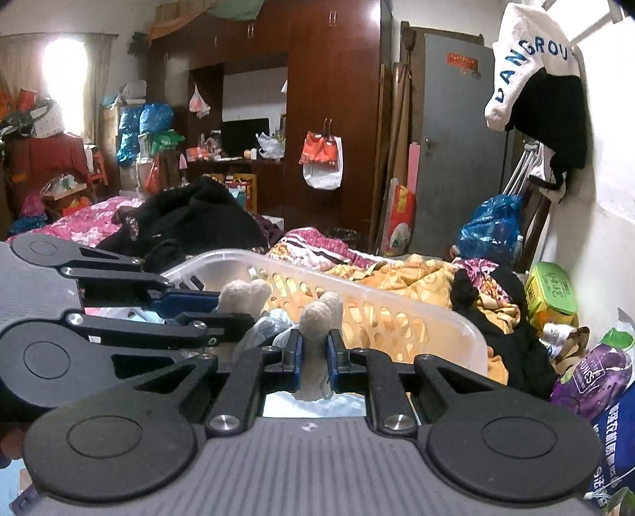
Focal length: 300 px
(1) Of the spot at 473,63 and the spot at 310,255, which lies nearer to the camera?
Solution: The spot at 310,255.
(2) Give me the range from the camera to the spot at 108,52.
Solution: Approx. 2.26 metres.
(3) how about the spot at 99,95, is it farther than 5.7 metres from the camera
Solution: Nope.
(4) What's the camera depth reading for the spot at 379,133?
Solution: Approx. 2.13 metres.
